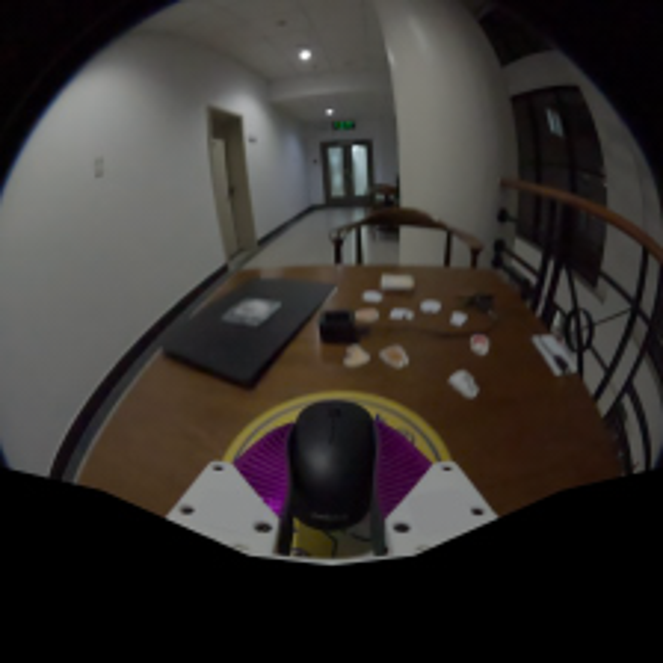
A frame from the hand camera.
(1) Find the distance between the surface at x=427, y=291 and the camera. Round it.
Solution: 51 centimetres
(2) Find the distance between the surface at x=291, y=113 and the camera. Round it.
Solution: 407 centimetres
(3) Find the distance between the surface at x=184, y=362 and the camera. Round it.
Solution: 36 centimetres
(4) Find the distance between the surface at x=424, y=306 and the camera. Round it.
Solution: 46 centimetres
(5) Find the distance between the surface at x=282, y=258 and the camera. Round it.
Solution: 318 centimetres
